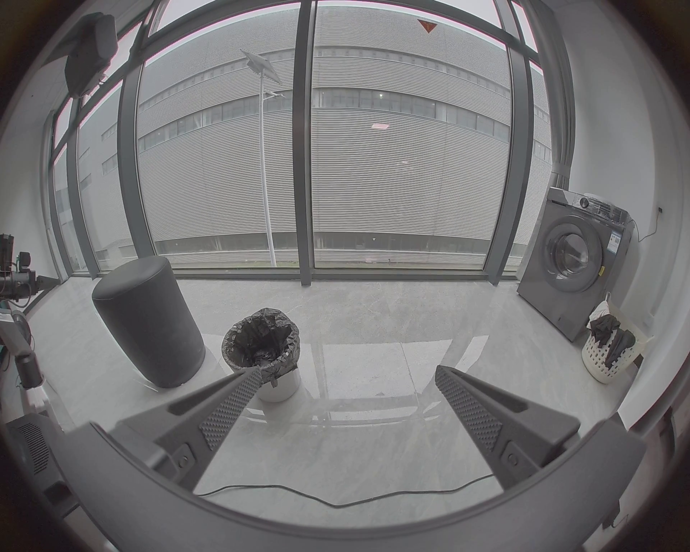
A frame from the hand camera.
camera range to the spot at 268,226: 118 cm
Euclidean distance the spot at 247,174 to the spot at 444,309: 148 cm
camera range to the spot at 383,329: 89 cm
